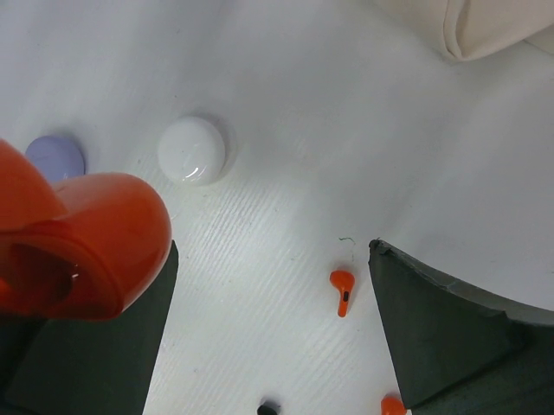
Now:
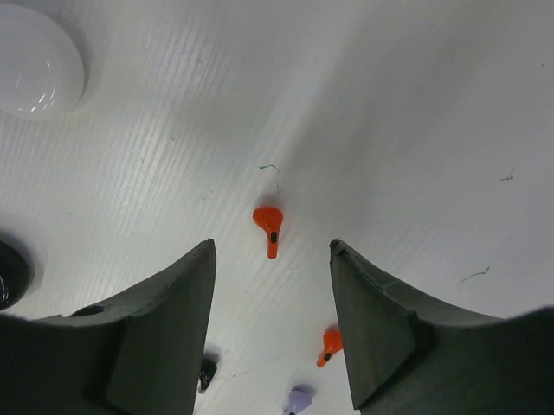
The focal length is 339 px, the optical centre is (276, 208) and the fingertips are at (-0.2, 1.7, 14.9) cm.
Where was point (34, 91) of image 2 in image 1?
[191, 168]
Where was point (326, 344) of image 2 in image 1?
[384, 410]
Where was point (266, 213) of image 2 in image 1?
[341, 276]
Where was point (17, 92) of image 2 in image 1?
[182, 168]
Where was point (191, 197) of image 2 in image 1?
[282, 256]
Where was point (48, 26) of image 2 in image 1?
[212, 128]
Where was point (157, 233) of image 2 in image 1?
[250, 282]
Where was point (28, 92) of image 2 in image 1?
[189, 169]
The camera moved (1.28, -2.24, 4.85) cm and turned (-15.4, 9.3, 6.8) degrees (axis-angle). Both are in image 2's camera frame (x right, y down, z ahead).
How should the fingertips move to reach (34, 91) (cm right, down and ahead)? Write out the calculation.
In image 1: (191, 168)
Lens distortion: small
Corrected for the turn = (191, 168) rotated by (15.4, -9.3, -6.8) degrees = (110, 80)
Shift in x = 110 − 34 = 76 px
Pixels from centre = 110 − 276 = -166 px
Depth = (focal length × move right − pixels from centre × move ahead) / shift = (339 × 1.28 − (-166) × 4.85) / 76 = (433.92 − (-805.1)) / 76 = 1239.02 / 76 = 16.3 cm
Right of the camera ≈ -11.8 cm
Down from the camera ≈ -5.7 cm
From the fingertips = (right, down, depth) − fingertips = (-11.8, -5.7, 16.3) − (-0.2, 1.7, 14.9) = (-11.6, -7.4, 1.4) cm
Between the fingers? no
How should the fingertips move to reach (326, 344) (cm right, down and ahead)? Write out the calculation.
In image 1: (384, 410)
Lens distortion: small
Corrected for the turn = (384, 410) rotated by (15.4, -9.3, -6.8) degrees = (333, 288)
Shift in y = 288 − 344 = -56 px
Pixels from centre = 288 − 208 = 80 px
Depth = (focal length × move down − pixels from centre × move ahead) / shift = (339 × (-2.24) − 80 × 4.85) / (-56) = (-759.36 − 388) / (-56) = -1147.36 / (-56) = 20.5 cm
Right of the camera = (x − centre x) × depth / focal length = (326 − 276) × 20.5 / 339 = 3.0 cm
Down from the camera = (y − centre y) × depth / focal length = (344 − 208) × 20.5 / 339 = 8.2 cm
From the fingertips = (right, down, depth) − fingertips = (3.0, 8.2, 20.5) − (-0.2, 1.7, 14.9) = (3.2, 6.5, 5.6) cm
Between the fingers? no
